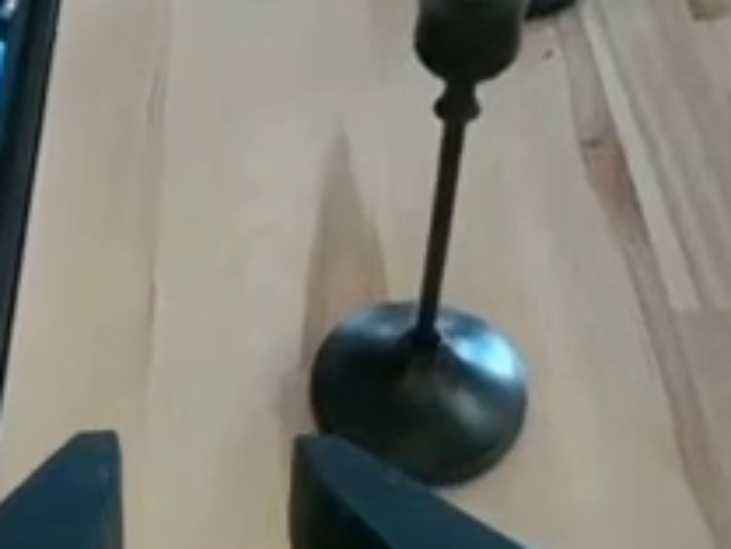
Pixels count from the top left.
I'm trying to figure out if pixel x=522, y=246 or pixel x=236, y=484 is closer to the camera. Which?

pixel x=236, y=484

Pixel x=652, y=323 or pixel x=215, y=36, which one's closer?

pixel x=652, y=323

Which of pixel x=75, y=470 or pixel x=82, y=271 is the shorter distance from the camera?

pixel x=75, y=470

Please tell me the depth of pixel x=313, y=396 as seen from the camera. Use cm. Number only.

37.5

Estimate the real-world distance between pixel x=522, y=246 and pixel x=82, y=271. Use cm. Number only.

16.0

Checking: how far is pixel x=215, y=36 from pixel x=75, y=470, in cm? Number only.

42.8

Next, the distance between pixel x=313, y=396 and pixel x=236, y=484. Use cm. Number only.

3.9

